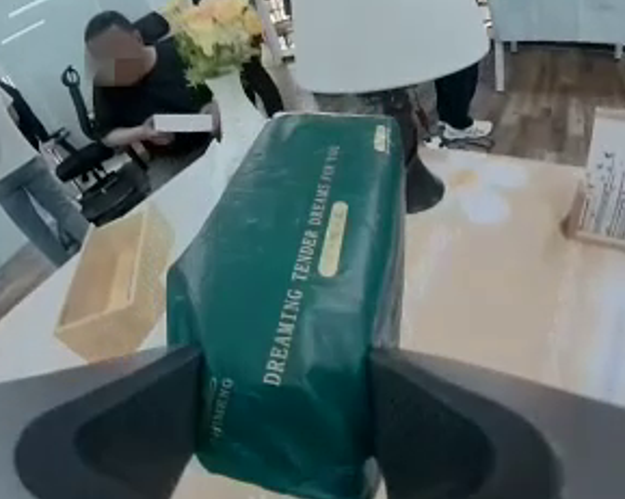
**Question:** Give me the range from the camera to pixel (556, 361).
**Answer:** 0.25 m.

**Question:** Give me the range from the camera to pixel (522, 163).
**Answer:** 0.42 m.

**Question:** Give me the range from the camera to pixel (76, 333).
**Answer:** 0.33 m.

